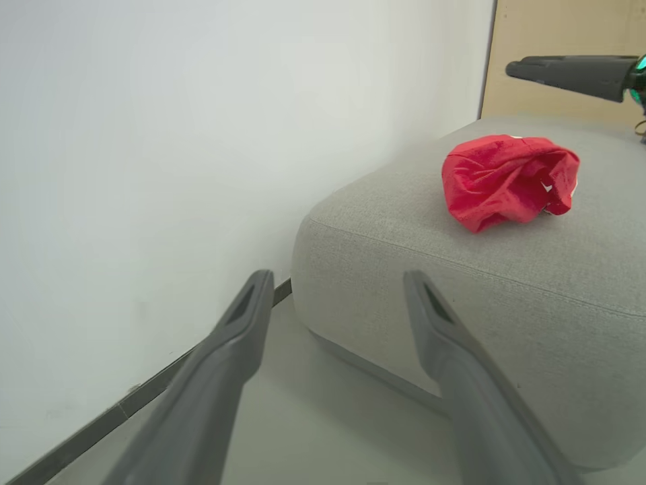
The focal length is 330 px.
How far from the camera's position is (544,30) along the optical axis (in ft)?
3.982

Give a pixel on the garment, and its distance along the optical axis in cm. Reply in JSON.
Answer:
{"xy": [506, 179], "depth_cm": 37.4}

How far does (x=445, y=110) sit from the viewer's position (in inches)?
53.74

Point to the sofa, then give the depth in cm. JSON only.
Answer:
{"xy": [520, 283], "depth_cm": 35.2}

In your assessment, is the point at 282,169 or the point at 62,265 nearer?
the point at 62,265

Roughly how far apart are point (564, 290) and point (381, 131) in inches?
31.41

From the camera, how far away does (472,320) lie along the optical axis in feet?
1.250

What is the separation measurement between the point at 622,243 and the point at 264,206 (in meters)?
0.623

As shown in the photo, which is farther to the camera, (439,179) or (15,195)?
(439,179)

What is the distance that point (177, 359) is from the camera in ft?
2.185

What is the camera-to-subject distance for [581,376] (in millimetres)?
321

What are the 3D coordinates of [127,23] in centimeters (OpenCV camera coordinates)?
(-27.3, -30.5, 45.0)

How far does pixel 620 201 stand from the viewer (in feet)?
1.374

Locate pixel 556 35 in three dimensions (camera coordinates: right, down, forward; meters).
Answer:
(0.932, -0.831, 1.196)

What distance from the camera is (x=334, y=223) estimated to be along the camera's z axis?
505 millimetres

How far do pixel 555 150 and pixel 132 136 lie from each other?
56.9 cm

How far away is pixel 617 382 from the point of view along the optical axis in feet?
0.997

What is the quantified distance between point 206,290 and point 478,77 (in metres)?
1.641
